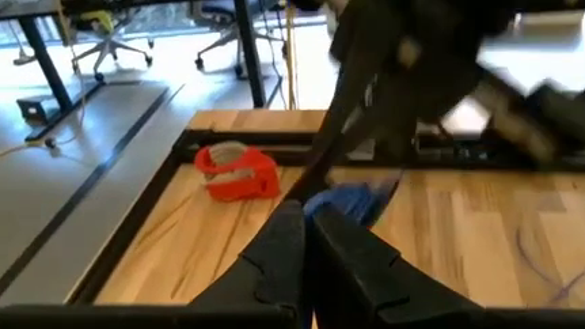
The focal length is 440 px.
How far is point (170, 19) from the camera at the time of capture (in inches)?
143.06

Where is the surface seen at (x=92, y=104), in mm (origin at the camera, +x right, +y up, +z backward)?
(-1443, 435, -3061)

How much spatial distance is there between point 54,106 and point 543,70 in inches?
123.09

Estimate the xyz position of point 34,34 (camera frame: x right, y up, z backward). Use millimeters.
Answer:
(-1610, 808, -2593)

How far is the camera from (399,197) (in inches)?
25.14

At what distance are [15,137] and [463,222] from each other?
3.017m

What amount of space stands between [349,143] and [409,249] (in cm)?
38.2

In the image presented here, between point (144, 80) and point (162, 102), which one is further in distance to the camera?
point (144, 80)

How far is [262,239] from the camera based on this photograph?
0.082m

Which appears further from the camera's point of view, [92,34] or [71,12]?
[92,34]

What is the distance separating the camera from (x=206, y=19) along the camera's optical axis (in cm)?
315.1

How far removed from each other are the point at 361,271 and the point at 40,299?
1.943 meters

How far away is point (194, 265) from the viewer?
58.0cm

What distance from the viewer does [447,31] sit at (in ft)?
0.723

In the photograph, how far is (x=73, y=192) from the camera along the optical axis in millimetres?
2215

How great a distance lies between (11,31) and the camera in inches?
154.04

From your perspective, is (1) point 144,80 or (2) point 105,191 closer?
(2) point 105,191

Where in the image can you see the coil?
[346, 201]
